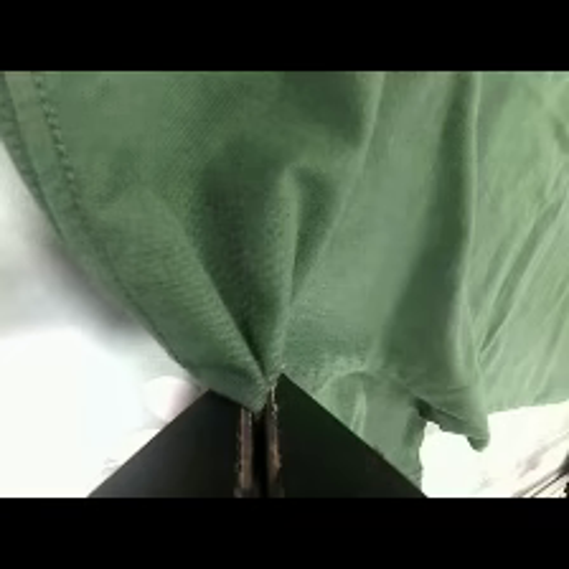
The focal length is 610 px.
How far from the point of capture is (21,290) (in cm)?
14.1

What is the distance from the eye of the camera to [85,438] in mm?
174

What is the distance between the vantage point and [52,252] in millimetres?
142

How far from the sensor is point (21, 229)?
13.5cm

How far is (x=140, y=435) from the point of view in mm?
189

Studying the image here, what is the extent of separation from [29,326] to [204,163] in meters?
0.058

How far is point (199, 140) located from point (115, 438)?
91mm

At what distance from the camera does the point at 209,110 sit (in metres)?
0.146

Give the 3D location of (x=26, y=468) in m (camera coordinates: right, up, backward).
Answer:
(-0.064, -0.047, -0.164)

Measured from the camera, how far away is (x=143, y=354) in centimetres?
17.6

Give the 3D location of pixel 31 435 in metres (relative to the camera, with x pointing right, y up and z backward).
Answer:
(-0.061, -0.037, -0.160)

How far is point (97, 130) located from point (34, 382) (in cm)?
6.6

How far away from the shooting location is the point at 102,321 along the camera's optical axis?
0.160 metres

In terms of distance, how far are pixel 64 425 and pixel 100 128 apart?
82mm

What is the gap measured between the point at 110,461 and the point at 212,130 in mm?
102

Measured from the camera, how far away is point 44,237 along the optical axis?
0.456ft

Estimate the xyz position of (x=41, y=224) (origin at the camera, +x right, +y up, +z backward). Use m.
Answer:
(-0.050, 0.016, -0.137)
